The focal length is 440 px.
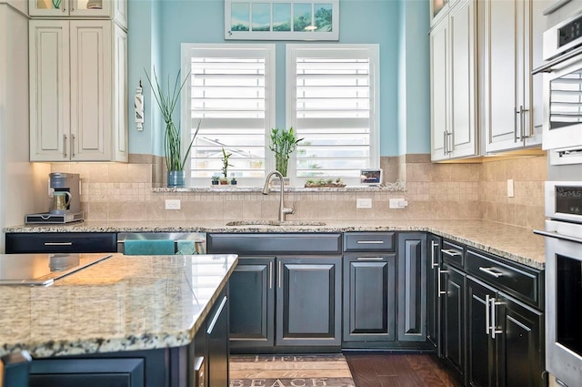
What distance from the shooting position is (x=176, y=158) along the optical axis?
3803 millimetres

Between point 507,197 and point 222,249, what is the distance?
6.87ft

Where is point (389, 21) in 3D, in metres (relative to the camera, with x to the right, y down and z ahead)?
(0.88, -1.54, 3.96)

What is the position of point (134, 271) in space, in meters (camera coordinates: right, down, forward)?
(-0.56, 0.28, 1.58)

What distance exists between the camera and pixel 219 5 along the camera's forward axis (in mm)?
3957

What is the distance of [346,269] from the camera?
3.17 meters

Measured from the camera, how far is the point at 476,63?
283 cm

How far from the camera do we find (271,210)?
3.79m

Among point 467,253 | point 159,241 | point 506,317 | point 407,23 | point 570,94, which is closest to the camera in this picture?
point 570,94

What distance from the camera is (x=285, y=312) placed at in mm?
3154

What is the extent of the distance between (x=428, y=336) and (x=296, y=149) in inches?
73.9

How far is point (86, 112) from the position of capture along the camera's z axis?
11.3 feet

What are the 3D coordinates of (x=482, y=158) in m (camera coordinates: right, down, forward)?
(1.42, -0.26, 3.27)

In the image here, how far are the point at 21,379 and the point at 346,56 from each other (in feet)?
12.4

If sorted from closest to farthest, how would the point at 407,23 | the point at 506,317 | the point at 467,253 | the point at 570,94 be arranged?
the point at 570,94
the point at 506,317
the point at 467,253
the point at 407,23

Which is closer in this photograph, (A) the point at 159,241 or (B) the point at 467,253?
(B) the point at 467,253

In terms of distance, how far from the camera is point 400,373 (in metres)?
2.89

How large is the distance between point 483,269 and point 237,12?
2.99m

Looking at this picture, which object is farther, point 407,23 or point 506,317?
point 407,23

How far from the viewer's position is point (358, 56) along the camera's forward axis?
3.97 meters

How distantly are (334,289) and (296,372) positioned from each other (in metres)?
0.62

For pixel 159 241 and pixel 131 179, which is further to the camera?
pixel 131 179

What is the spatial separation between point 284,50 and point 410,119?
50.3 inches
